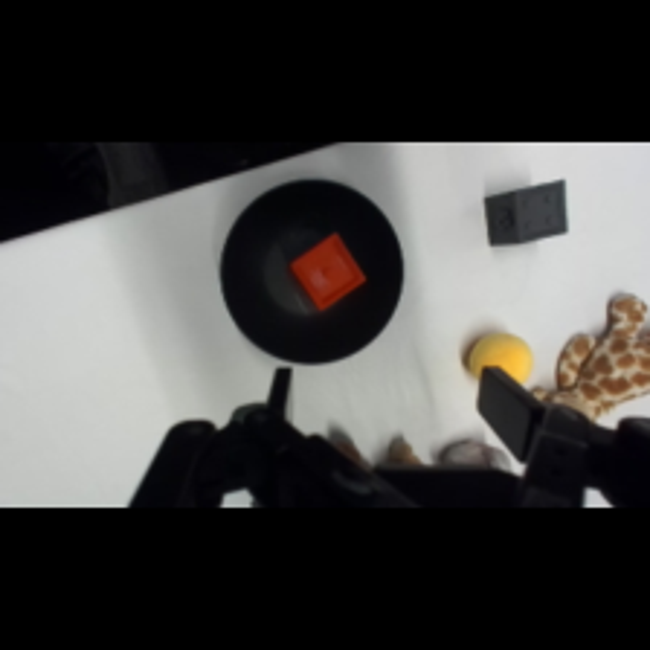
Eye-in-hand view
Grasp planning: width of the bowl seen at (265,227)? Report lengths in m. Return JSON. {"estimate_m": 0.175}
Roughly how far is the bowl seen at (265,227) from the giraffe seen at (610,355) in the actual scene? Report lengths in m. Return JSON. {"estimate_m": 0.433}
